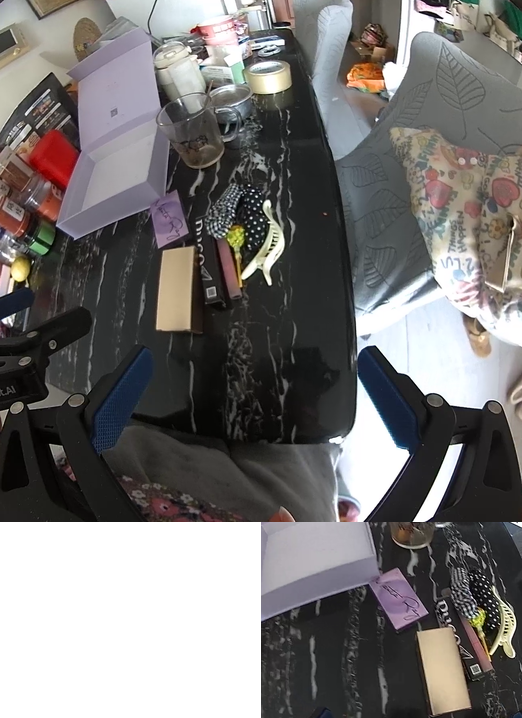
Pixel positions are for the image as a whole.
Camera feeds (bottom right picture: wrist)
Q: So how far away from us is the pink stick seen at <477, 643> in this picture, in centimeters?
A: It's roughly 29 centimeters from the lens.
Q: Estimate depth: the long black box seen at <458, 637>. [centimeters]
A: Roughly 27 centimeters from the viewpoint.
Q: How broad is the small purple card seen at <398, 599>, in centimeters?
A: 5 centimeters wide.
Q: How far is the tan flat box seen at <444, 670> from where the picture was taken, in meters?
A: The camera is 0.24 meters from the tan flat box seen at <444, 670>.
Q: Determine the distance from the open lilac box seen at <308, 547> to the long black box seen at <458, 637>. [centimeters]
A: I'd say 31 centimeters.
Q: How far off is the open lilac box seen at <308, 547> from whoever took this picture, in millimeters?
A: Somewhere near 334 millimeters.
